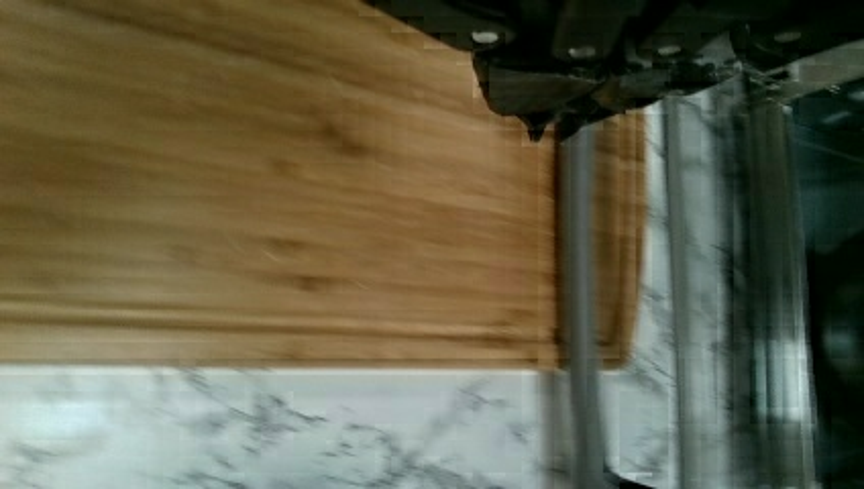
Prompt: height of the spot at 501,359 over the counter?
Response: 1.9 cm

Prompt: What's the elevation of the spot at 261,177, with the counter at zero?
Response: 1.6 cm

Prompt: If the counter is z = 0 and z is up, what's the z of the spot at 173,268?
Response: 1.5 cm

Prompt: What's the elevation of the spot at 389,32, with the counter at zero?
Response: 1.6 cm

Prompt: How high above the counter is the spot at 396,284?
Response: 1.7 cm

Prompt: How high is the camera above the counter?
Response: 27.9 cm

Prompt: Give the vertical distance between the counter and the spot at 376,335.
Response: 1.7 cm

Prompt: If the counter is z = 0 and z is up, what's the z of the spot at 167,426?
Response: 0.0 cm

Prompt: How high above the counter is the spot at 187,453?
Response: 0.0 cm

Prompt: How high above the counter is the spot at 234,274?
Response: 1.6 cm

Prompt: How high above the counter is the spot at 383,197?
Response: 1.7 cm

